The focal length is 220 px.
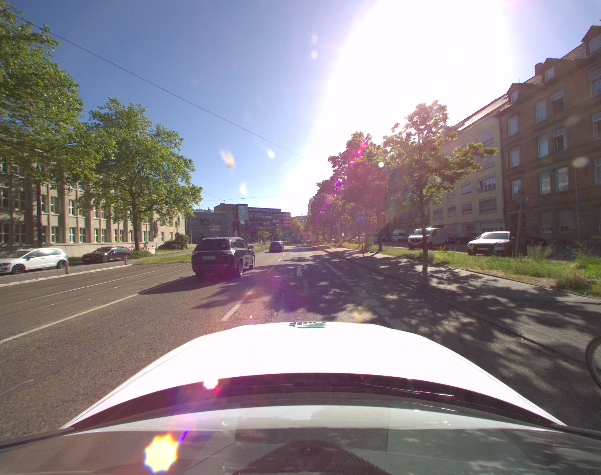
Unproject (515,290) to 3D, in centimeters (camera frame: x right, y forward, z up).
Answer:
(544, 581, -140)

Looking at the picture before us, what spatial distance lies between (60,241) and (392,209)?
5812cm

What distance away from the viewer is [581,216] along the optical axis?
18942 millimetres

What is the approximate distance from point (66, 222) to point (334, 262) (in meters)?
34.1

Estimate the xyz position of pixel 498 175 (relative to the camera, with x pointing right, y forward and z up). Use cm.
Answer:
(2267, 2635, 698)

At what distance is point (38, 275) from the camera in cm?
1442

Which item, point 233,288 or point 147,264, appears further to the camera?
point 147,264

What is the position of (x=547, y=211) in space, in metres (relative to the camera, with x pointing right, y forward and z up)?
(23.44, 21.75, 2.38)

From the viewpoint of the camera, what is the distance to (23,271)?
14.7m

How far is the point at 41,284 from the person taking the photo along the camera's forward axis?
10.2m

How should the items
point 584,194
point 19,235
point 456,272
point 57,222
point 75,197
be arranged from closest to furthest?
point 456,272 → point 584,194 → point 19,235 → point 57,222 → point 75,197

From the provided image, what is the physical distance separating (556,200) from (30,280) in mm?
38910

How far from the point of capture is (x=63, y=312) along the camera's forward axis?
5423 millimetres

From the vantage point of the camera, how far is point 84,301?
6.48 meters

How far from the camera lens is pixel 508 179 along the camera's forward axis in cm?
2507

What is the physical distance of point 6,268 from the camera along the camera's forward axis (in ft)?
46.1

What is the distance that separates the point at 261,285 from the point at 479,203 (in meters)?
32.8

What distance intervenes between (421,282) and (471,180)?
101 feet

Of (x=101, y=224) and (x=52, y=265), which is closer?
(x=52, y=265)

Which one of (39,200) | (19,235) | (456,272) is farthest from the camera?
(19,235)

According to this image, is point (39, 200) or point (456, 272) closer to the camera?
point (456, 272)

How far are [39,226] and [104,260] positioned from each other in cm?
652

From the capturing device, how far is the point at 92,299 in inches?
262
